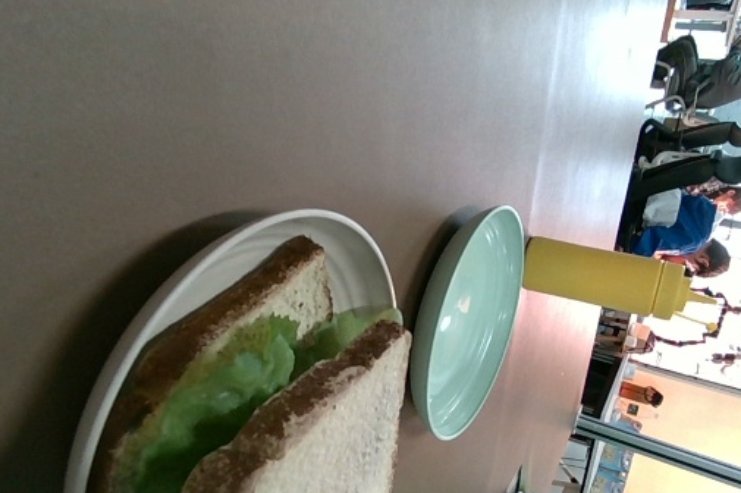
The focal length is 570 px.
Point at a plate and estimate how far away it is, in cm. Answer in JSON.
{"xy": [464, 323], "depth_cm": 51.4}
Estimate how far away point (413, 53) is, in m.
0.330
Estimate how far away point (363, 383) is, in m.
0.241
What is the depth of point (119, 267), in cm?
19.3
